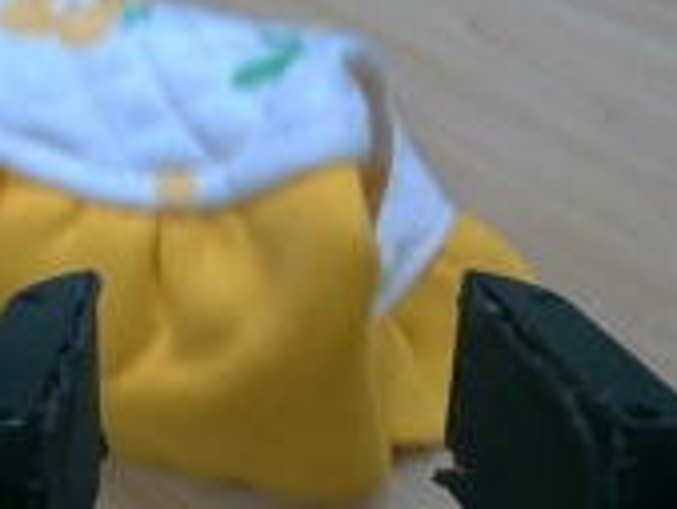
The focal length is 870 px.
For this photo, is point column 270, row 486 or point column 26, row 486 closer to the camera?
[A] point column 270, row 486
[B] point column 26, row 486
B
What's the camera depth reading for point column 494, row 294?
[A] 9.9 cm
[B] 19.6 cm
A
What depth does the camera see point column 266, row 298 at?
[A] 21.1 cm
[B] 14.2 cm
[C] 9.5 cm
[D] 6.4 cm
B
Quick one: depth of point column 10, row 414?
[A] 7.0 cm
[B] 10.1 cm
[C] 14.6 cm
A
